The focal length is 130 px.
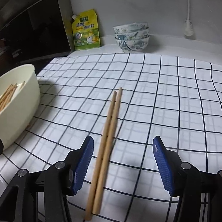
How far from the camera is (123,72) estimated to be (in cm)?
33.6

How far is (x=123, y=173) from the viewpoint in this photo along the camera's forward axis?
0.537 ft

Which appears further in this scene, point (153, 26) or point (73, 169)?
point (153, 26)

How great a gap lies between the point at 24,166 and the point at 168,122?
0.851 feet

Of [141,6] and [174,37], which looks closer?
[141,6]

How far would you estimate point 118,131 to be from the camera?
213mm

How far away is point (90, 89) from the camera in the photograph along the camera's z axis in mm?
305

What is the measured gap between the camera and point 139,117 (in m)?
0.224

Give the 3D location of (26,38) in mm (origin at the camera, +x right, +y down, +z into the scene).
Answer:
(-472, -387, 543)

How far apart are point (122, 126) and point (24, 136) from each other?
8.18 inches

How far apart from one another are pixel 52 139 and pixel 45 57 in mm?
549

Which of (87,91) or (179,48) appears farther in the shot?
(179,48)

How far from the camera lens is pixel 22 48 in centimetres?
60.5

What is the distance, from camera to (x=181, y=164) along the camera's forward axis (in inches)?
2.83

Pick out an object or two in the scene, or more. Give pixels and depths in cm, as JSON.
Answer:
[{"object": "checked cloth", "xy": [187, 101], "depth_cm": 22.8}]

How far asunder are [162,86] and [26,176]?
11.05 inches

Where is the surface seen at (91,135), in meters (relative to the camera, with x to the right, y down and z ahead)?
(-0.031, 0.039, 0.216)

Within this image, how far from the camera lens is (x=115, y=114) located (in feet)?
0.765
